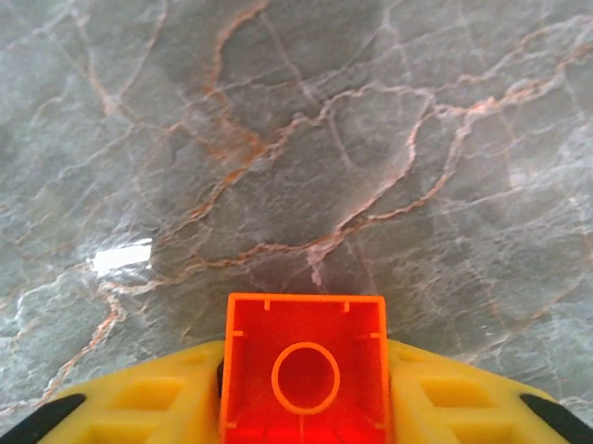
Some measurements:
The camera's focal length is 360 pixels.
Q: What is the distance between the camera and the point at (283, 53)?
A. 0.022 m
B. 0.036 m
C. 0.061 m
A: C
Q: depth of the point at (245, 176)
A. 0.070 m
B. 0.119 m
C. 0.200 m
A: A
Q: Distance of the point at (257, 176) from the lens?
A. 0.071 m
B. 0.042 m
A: A
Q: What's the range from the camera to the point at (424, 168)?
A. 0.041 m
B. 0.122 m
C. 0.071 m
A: C
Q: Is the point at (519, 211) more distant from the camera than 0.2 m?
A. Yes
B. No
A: B
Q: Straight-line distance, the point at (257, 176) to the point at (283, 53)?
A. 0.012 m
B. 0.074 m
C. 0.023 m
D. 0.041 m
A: C
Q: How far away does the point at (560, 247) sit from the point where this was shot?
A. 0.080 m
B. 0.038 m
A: A
